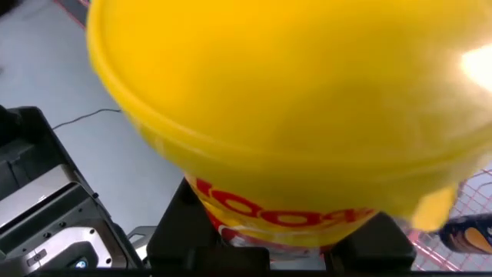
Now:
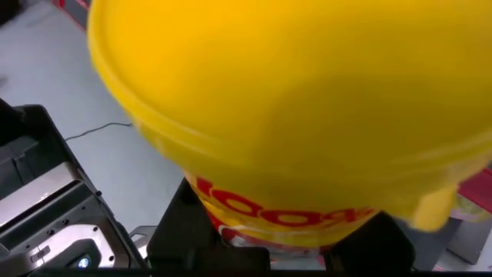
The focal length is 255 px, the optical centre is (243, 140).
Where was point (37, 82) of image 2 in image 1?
[32, 72]
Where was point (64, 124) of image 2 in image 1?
[58, 110]
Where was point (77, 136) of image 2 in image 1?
[68, 122]
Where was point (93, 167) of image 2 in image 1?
[84, 151]
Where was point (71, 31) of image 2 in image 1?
[65, 23]
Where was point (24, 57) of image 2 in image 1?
[20, 48]
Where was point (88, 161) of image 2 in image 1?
[80, 145]
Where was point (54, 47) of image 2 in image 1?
[49, 38]
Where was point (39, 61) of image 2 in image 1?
[35, 51]
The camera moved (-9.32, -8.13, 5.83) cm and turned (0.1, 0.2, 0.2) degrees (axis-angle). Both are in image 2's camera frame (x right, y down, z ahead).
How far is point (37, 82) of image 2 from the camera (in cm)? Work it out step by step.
In image 1: (32, 72)
Lens distortion: small
Without the rotation = (32, 72) rotated by (-0.1, -0.2, -0.2) degrees = (30, 73)
Parallax in y = 73 - 82 = -9 px, too small to triangulate
Estimated depth ≈ 171.6 cm
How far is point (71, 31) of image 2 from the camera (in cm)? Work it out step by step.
In image 1: (65, 23)
Lens distortion: small
Without the rotation = (65, 23) rotated by (-0.1, -0.2, -0.2) degrees = (63, 24)
Parallax in x = 63 - 71 = -8 px, too small to triangulate
Estimated depth ≈ 188.3 cm
